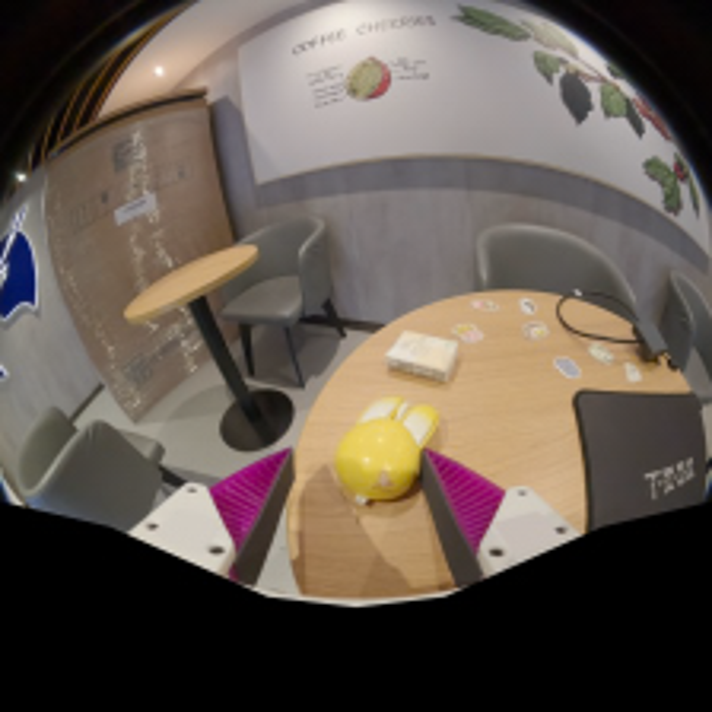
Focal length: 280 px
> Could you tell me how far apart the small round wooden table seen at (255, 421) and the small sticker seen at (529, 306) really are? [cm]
126.2 centimeters
